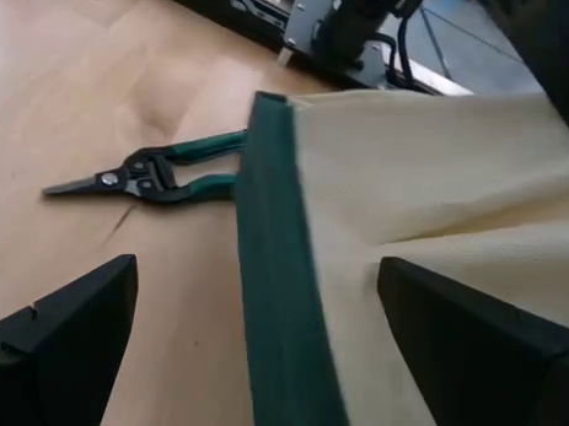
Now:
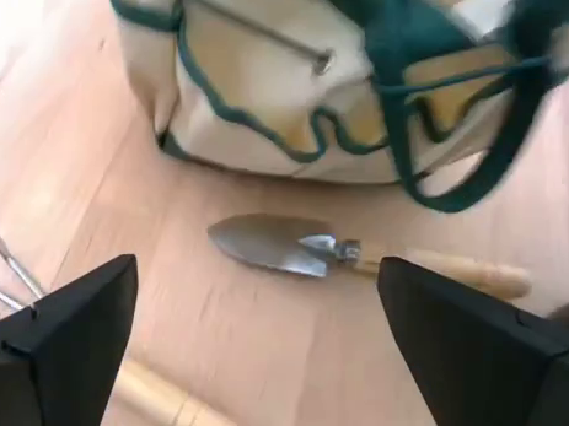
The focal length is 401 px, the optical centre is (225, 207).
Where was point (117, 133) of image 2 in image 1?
out of view
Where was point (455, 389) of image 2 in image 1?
on the gripper
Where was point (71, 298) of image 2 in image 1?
on the gripper
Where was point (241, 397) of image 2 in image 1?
out of view
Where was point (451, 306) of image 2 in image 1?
on the gripper
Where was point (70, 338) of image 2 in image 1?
on the gripper
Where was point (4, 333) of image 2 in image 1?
on the gripper
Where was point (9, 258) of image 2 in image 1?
out of view
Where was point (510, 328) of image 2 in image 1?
on the gripper
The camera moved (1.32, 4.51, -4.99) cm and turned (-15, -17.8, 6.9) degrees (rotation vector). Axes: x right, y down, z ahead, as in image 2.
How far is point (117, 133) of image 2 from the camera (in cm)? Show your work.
Match in image 1: out of view, so can't triangulate
Depth: about 25.0 cm
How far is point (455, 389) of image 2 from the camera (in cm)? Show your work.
Match in image 1: it moves with the camera, so can't triangulate
Depth: about 7.8 cm
